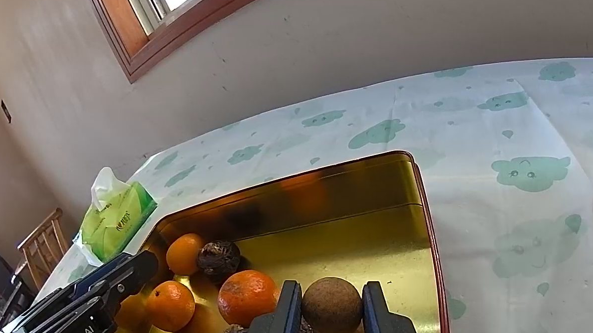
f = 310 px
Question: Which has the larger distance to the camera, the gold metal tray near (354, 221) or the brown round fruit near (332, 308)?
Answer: gold metal tray

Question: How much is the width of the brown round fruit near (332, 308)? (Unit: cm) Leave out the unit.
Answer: 2.2

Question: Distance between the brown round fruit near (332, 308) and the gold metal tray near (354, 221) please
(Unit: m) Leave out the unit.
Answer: 0.132

